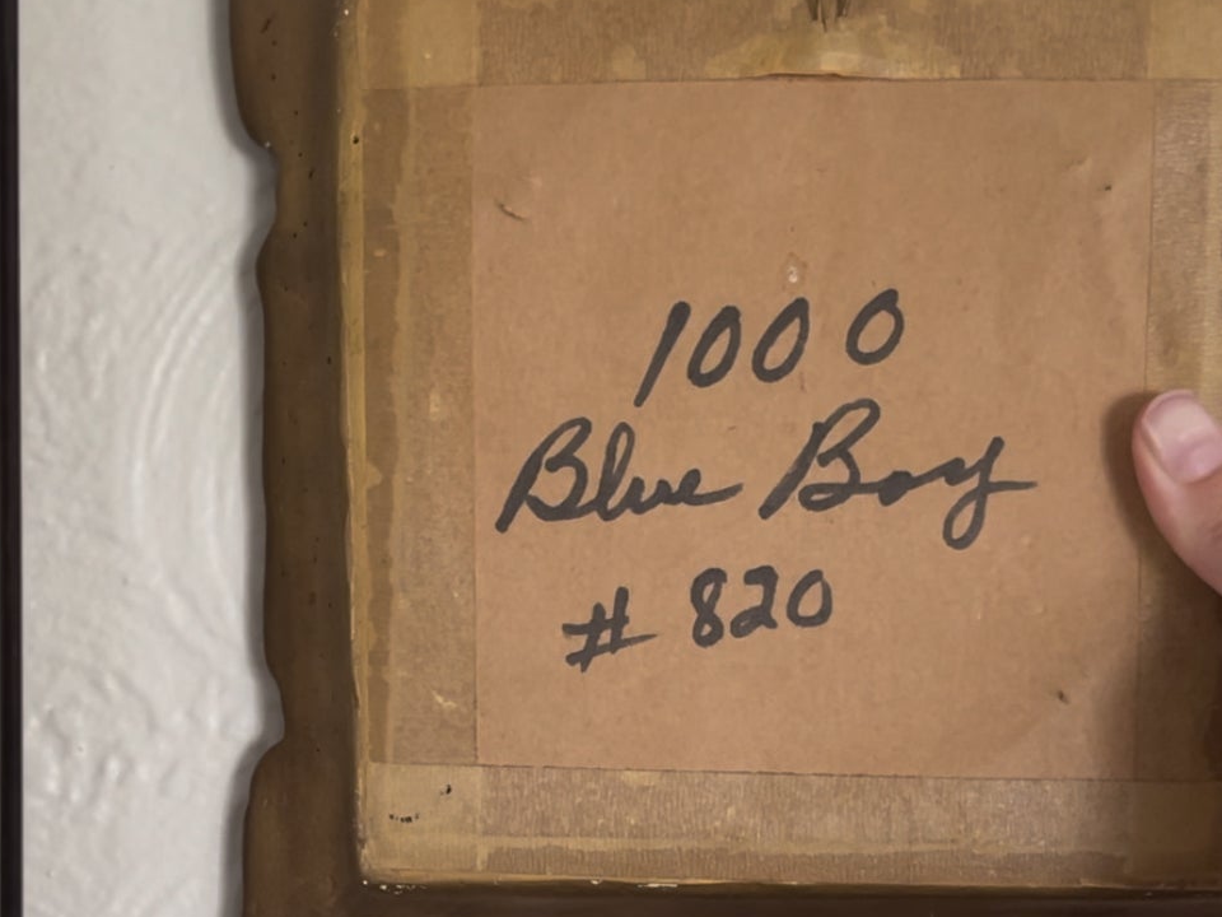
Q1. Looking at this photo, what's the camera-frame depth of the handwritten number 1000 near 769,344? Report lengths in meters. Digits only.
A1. 0.329

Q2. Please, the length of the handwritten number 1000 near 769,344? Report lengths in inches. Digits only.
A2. 1.6

